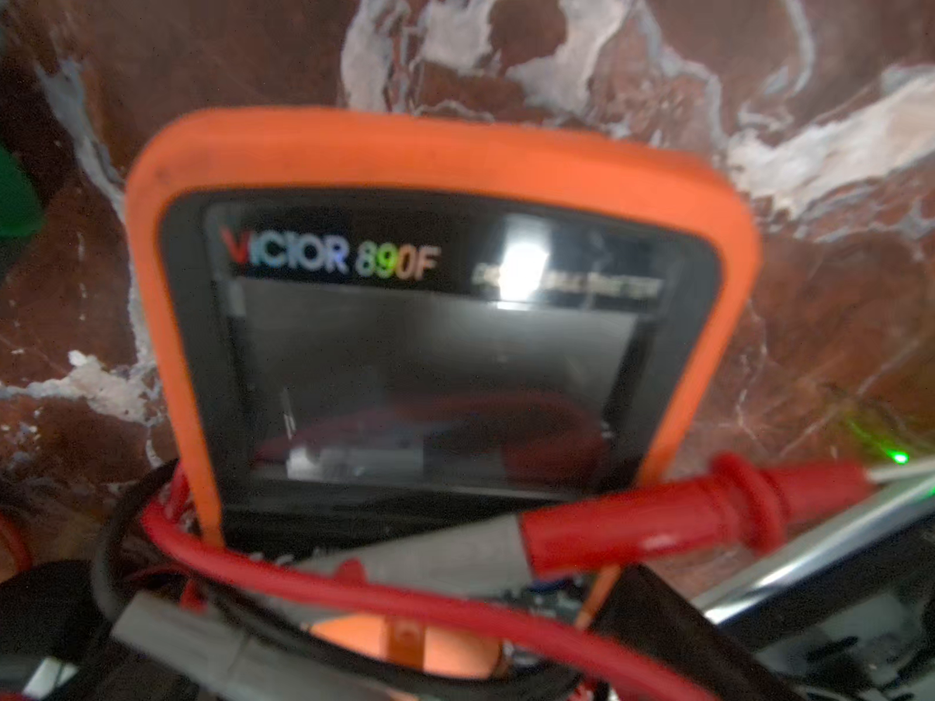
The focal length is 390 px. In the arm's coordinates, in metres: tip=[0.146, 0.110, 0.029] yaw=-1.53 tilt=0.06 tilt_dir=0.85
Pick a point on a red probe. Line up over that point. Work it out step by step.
Red probe: pixel (738, 505)
Going straight down, the gripper lands at: (425, 492)
Gap right in the image ≈ 0.044 m
Gap up in the image ≈ 0.046 m (as if seen from straight overhead; perspective puts the point's pixel below the landing spot)
Image right, in the arm's axes = (cos(yaw), sin(yaw)) = (cos(-1.53), sin(-1.53)) = (0.041, -0.999)
Image up, in the arm's axes = (-sin(yaw), cos(yaw)) = (0.999, 0.041)
Move = gap right × image right + gap up × image up = 0.044 × (0.041, -0.999) + 0.046 × (0.999, 0.041) = (0.048, -0.042) m
New position = tip + move = (0.146, 0.110) + (0.048, -0.042) = (0.194, 0.068) m
Length of the move = √(0.048² + (-0.042)²) = 0.064 m
Lined up before the move (within 0.02 m)? 0.064 ≥ 0.02, so no
